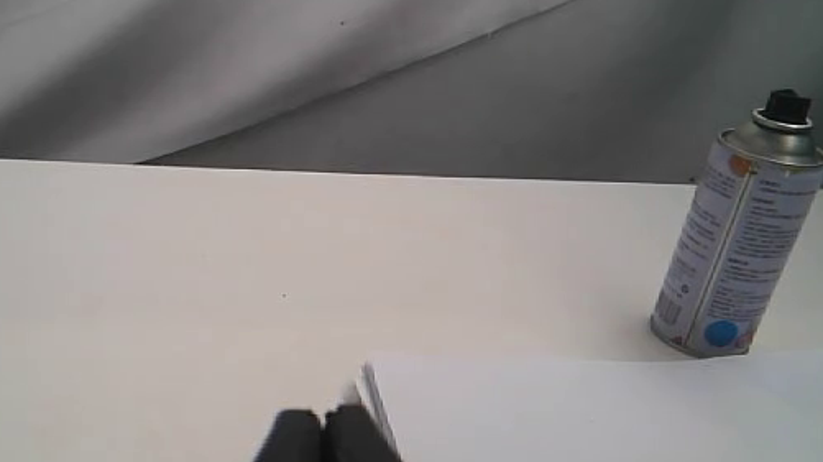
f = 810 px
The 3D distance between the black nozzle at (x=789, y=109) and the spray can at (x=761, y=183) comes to 43 mm.
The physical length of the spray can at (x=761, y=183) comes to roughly 159 mm.
